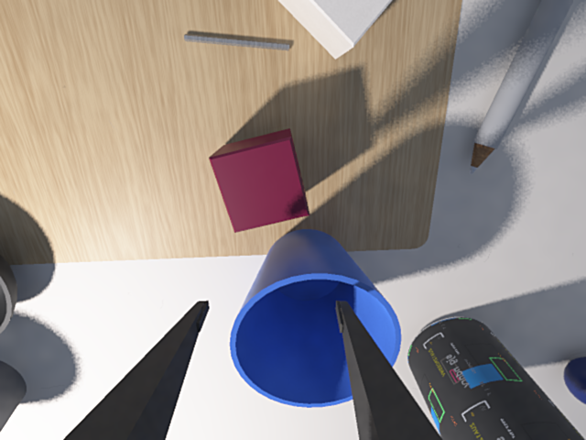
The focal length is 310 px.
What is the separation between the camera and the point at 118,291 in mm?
243

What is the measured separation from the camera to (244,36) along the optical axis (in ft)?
0.590

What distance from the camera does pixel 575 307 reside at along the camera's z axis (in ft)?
0.849

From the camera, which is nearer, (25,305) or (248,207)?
(248,207)

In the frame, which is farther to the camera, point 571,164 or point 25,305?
point 25,305

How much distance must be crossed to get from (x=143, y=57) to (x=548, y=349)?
0.387 metres

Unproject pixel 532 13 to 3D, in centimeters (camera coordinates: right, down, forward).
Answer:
(13.7, -11.8, 17.9)

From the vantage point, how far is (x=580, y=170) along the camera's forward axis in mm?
215

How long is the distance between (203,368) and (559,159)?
1.038ft

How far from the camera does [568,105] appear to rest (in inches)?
7.82

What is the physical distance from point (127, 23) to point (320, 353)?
0.749ft

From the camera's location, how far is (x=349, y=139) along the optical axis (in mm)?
203

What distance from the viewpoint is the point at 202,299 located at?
0.247m

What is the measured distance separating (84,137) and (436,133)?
0.225 m

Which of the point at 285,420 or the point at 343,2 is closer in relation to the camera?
the point at 343,2

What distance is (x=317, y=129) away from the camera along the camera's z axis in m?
0.200

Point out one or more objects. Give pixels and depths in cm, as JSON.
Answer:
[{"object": "can", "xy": [481, 386], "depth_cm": 19.9}, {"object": "cube", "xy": [260, 181], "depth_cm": 16.7}, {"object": "marker", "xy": [518, 77], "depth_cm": 17.9}, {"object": "cup", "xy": [304, 322], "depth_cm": 22.7}]

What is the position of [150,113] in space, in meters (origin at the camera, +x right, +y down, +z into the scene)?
(-0.088, -0.066, 0.194)
